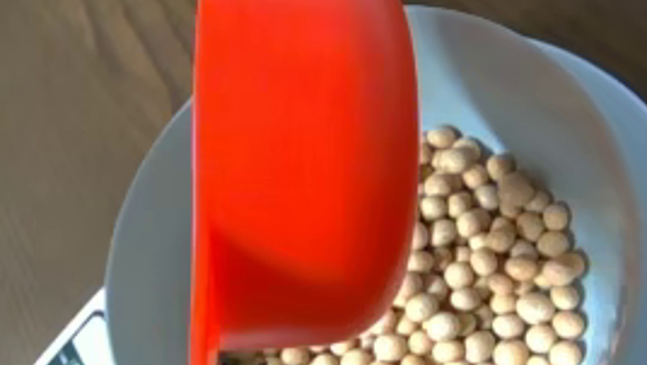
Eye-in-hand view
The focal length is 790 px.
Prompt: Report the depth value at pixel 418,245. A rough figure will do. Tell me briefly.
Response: The estimated depth of pixel 418,245 from the camera is 8 inches.

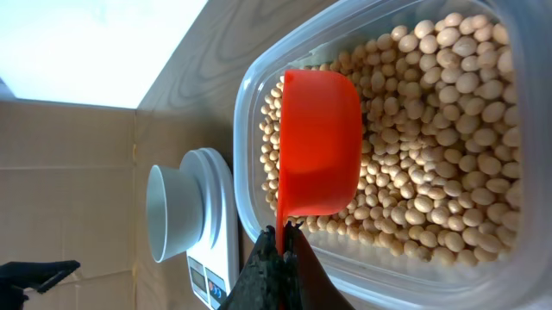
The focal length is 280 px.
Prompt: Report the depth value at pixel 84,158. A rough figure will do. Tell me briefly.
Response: The estimated depth of pixel 84,158 from the camera is 38 inches.

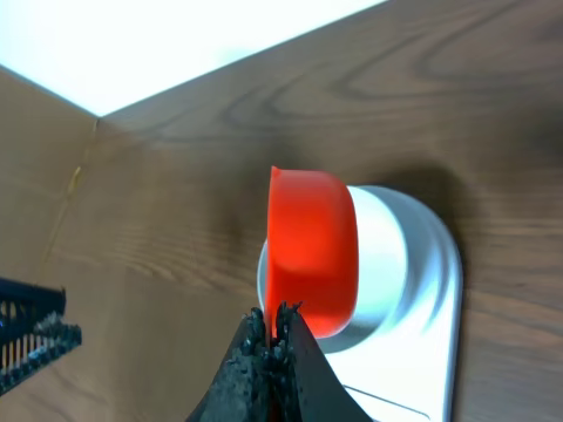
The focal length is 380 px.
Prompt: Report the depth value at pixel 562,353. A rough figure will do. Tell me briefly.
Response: The estimated depth of pixel 562,353 from the camera is 9 inches.

